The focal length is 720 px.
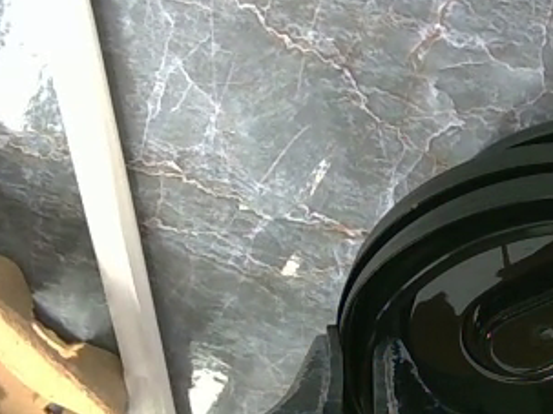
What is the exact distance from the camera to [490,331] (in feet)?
0.500

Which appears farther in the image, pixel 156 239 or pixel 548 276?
pixel 156 239

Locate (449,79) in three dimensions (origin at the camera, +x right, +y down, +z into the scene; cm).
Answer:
(4.5, -3.3, 18.3)

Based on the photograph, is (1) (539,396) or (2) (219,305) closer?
(1) (539,396)

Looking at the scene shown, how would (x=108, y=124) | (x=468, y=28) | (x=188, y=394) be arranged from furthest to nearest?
(x=188, y=394)
(x=108, y=124)
(x=468, y=28)

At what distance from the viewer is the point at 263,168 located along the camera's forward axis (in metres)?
0.204

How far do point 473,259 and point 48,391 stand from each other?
0.120m

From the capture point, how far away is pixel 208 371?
9.41 inches

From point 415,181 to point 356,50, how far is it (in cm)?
3.9

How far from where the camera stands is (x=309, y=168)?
201mm

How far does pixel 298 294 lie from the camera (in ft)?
0.721

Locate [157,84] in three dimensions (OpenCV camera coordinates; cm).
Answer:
(-3.1, -3.2, 19.9)

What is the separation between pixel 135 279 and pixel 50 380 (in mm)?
38

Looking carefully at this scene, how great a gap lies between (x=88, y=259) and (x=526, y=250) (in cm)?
13.8

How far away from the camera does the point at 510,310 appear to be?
5.88 inches

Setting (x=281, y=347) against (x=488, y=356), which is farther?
(x=281, y=347)

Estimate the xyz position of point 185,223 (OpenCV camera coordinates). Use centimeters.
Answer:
(-2.6, 0.5, 21.6)

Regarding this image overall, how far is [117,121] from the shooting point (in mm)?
205

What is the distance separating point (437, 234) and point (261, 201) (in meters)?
0.084

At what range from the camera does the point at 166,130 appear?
8.03 inches

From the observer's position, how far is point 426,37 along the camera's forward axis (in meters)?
0.180

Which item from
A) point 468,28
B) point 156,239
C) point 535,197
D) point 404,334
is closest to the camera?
point 535,197
